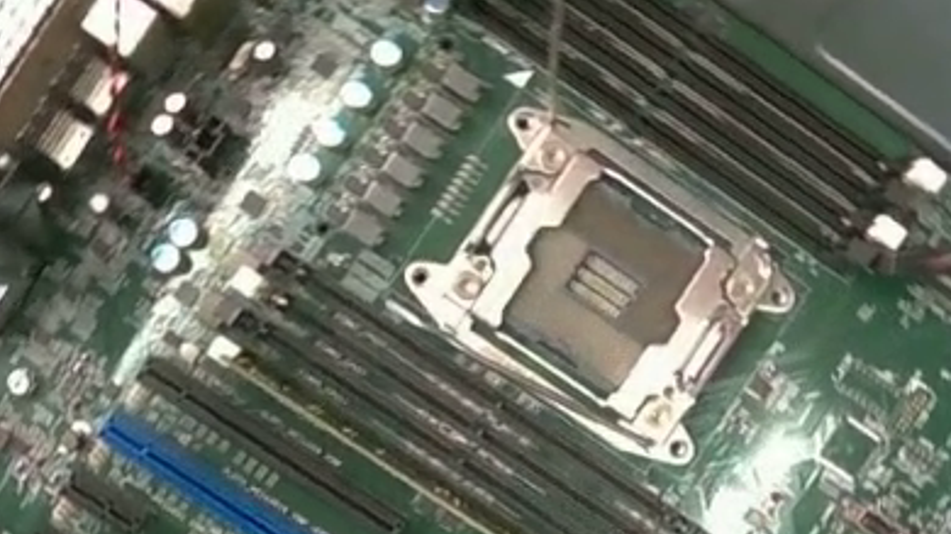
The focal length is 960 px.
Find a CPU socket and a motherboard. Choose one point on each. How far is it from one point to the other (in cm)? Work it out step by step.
CPU socket: at (601, 286), depth: about 29.2 cm
Motherboard: at (474, 327), depth: about 29.0 cm
Gap in the image plane: about 4.0 cm
Depth gap = 29.2 - 29.0 = 0.2 cm
Total distance = sqrt(gap in the image plane^2 + depth gap^2) = sqrt(4.0^2 + 0.2^2) = 4.0 cm
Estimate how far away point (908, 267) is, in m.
0.275
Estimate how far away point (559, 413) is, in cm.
29.4
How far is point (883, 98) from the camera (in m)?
0.287
